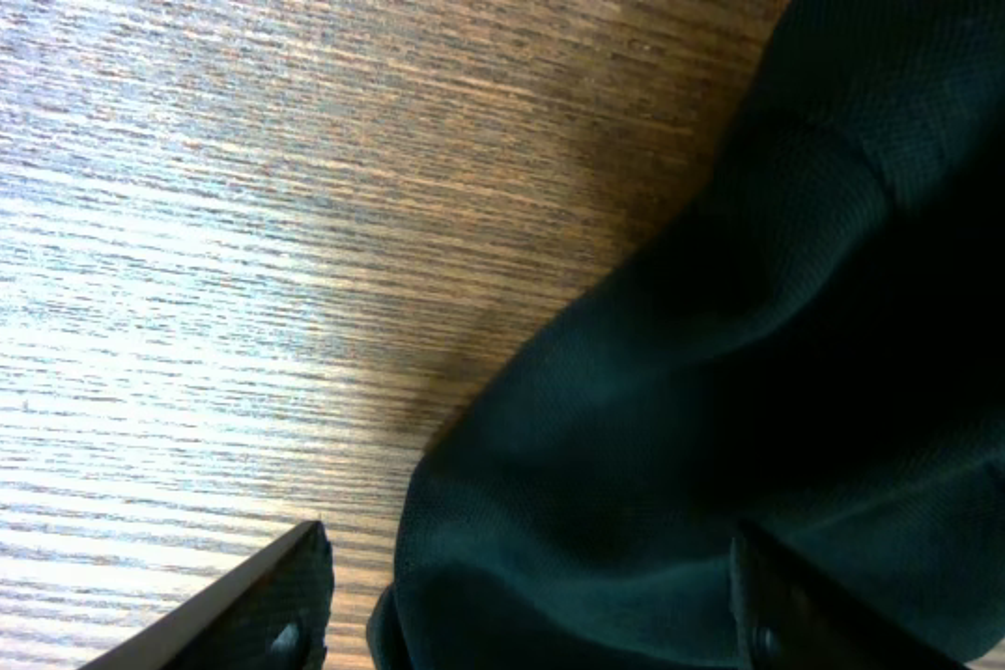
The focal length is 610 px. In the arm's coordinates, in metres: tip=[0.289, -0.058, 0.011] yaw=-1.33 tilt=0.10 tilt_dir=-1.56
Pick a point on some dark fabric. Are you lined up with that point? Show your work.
Dark fabric: at (839, 372)
Going straight down, the gripper lands at: (525, 508)
Offset right in the picture ≈ 0.053 m
Offset up in the picture ≈ 0.023 m
Picture right, in the arm's axes = (cos(yaw), sin(yaw)) = (cos(-1.33), sin(-1.33)) = (0.238, -0.971)
Picture up, in the arm's axes = (-sin(yaw), cos(yaw)) = (0.971, 0.238)
Move = offset right * picture right + offset up * picture up = 0.053 * (0.238, -0.971) + 0.023 * (0.971, 0.238) = (0.035, -0.046) m
Target = tip + move = (0.289, -0.058) + (0.035, -0.046) = (0.324, -0.104) m
Length of the move = sqrt(0.035^2 + (-0.046)^2) = 0.058 m
Lined up (within 0.02 m)? 0.058 >= 0.02, so no
